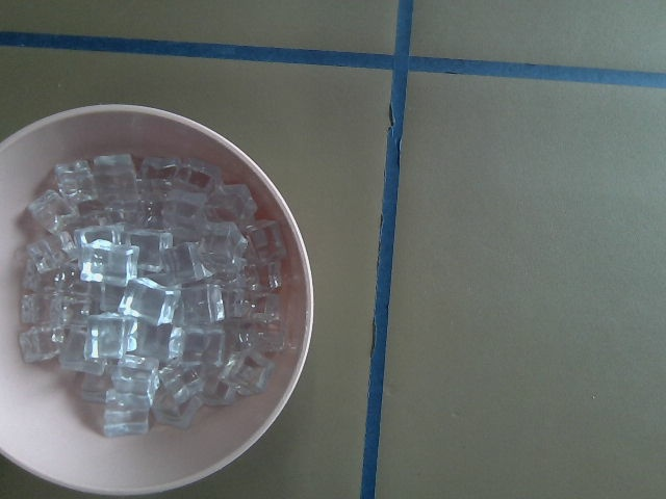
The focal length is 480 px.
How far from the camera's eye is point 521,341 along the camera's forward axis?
13.31 inches

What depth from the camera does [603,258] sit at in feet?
1.10

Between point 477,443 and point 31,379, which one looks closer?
point 31,379

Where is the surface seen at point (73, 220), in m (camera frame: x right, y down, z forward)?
(-0.159, -0.016, 0.292)

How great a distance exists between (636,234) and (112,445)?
367 mm

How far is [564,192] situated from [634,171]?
5.0cm

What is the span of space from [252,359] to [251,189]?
10.2cm

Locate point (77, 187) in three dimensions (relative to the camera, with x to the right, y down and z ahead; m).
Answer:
(-0.153, -0.036, 0.287)

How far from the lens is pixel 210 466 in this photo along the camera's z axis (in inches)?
9.81

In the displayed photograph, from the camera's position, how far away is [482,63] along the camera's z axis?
0.33 m

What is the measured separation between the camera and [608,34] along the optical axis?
0.33 meters

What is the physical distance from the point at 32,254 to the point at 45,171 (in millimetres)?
53

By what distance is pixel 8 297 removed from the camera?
0.29m

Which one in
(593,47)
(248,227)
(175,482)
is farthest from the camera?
(593,47)

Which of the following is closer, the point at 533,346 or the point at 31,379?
the point at 31,379

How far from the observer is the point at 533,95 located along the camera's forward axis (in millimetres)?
332

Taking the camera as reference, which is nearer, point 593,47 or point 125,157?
point 125,157

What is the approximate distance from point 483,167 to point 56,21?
31.8 cm

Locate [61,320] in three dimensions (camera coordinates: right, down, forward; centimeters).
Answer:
(-16.8, 4.5, 29.7)

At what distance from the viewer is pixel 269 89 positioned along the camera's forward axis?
0.34 meters

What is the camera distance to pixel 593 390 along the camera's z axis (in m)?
0.34

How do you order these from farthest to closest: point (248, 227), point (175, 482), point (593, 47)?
1. point (593, 47)
2. point (248, 227)
3. point (175, 482)

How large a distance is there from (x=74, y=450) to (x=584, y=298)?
33.9cm
